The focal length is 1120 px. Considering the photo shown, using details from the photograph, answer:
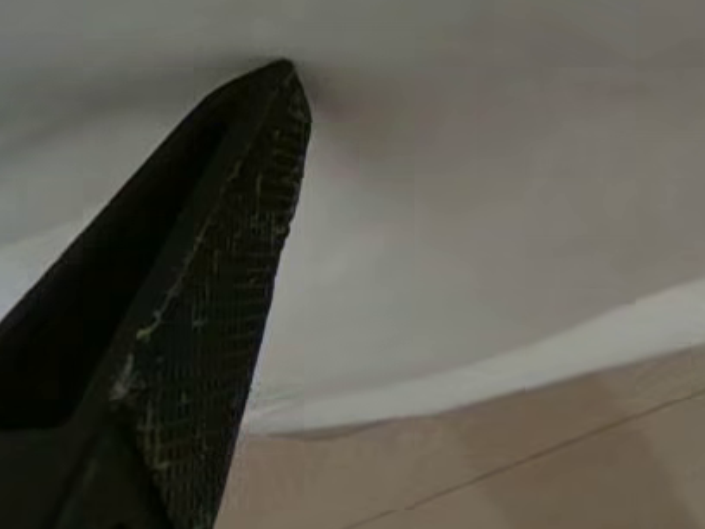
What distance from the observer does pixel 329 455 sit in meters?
0.796

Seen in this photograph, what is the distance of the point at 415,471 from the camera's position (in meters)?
0.755

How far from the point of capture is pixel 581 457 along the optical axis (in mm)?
682

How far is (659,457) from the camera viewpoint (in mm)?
650

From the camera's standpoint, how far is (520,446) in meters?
0.707

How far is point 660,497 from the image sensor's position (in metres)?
0.652
